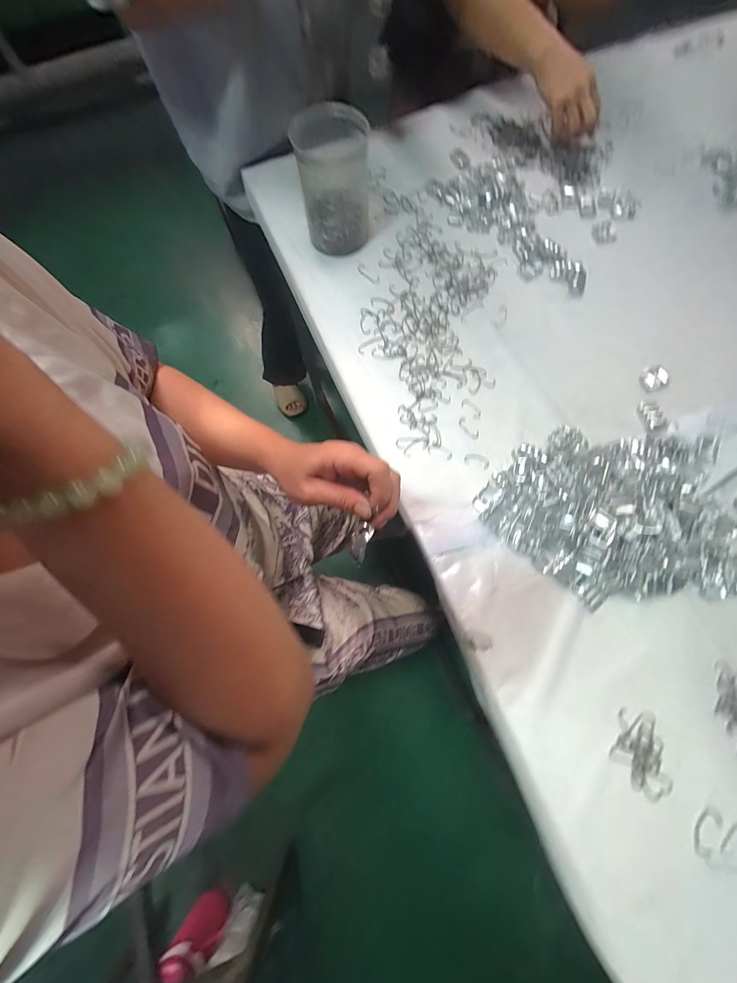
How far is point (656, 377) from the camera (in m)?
0.468
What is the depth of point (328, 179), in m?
0.449
